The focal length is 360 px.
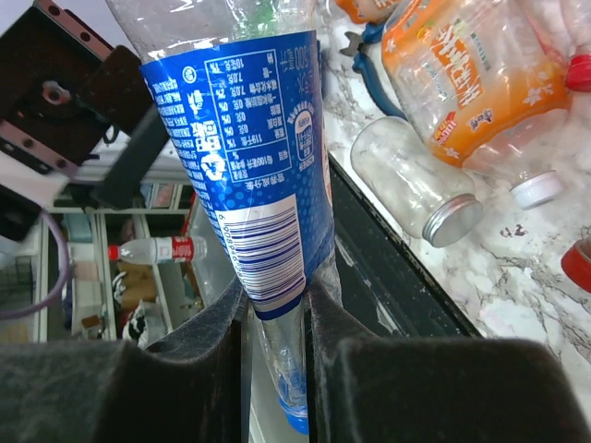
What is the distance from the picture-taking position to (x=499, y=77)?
0.794 ft

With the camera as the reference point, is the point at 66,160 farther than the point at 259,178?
Yes

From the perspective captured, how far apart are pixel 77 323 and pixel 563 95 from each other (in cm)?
241.1

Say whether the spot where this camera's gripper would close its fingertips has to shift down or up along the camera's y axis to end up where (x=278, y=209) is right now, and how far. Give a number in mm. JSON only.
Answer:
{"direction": "up", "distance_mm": 24}

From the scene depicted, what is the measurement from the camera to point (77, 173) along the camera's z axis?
0.23 m

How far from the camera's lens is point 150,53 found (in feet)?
0.28

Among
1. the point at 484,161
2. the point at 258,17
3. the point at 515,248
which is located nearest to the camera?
the point at 258,17

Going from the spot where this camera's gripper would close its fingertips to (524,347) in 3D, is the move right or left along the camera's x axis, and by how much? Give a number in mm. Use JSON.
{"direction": "right", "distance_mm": 28}

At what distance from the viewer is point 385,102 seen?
406 mm

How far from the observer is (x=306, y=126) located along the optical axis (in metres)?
0.09

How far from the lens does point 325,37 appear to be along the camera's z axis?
1.675ft

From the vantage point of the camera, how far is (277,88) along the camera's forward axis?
0.08 m

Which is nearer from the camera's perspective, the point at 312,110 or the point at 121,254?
the point at 312,110

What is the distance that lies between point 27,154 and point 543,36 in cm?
34.3

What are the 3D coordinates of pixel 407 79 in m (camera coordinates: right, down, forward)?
(0.095, -0.125, 0.312)

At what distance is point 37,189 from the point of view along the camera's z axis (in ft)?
0.73

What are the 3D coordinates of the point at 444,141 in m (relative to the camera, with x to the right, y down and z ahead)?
(0.114, -0.064, 0.280)

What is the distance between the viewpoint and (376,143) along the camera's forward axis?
34.5 cm

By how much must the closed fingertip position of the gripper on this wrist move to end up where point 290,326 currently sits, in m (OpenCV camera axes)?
(0.003, 0.014, -0.031)

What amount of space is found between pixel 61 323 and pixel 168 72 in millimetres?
2538

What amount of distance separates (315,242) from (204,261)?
885 mm

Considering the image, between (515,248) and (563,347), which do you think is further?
(515,248)

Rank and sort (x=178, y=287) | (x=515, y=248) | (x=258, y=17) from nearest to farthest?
1. (x=258, y=17)
2. (x=515, y=248)
3. (x=178, y=287)

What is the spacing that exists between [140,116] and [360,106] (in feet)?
0.95

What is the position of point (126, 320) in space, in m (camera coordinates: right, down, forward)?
(-1.063, 0.595, 2.215)

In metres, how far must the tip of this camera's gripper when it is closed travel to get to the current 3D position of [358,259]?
0.33
